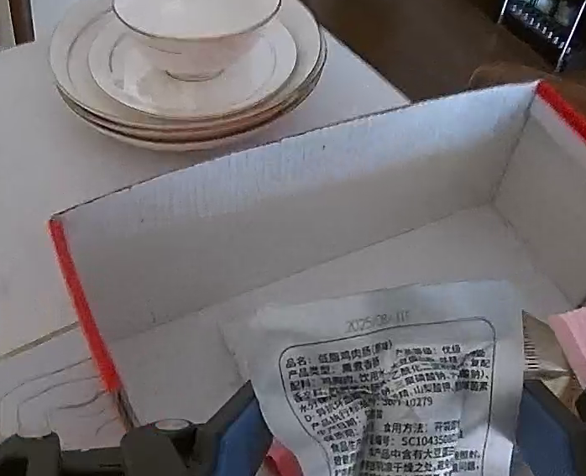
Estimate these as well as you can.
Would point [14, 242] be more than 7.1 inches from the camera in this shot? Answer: Yep
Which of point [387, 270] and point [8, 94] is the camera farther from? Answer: I'd go with point [8, 94].
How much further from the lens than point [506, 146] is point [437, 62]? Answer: Approximately 56.3 inches.
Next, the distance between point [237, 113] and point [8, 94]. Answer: That's roughly 8.1 inches.
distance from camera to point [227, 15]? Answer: About 15.6 inches from the camera.
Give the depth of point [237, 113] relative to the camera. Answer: That's 15.3 inches.
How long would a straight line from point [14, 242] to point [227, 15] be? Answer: I'd say 8.0 inches.
